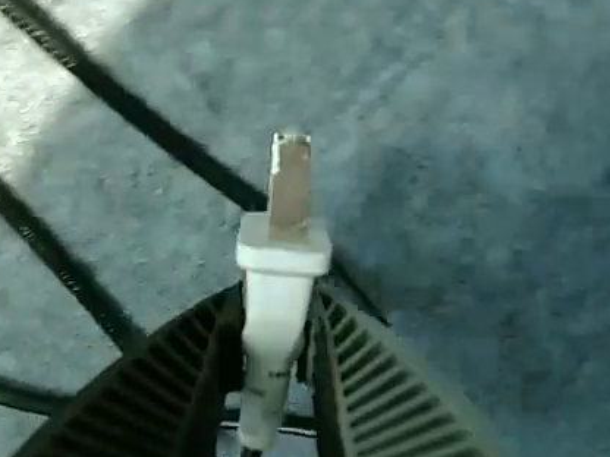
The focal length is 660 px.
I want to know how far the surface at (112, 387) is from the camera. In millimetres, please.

The depth is 97 mm.

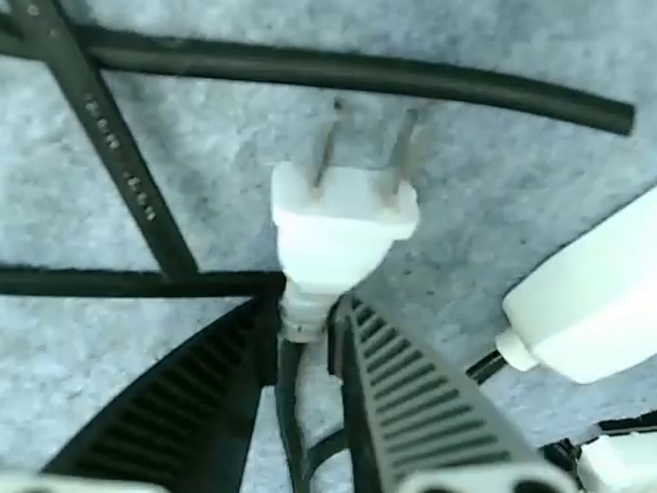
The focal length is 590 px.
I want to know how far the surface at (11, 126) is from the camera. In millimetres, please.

The depth is 79 mm.

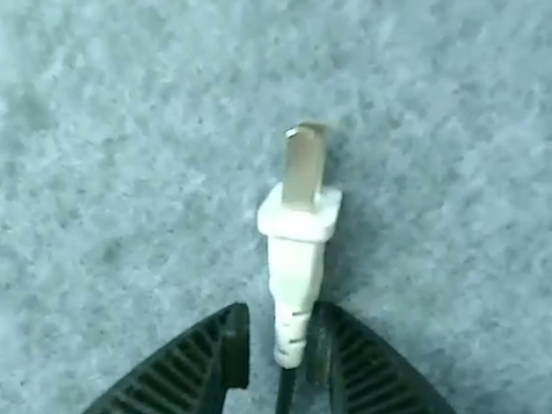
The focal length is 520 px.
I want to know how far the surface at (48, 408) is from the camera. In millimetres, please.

The depth is 141 mm.

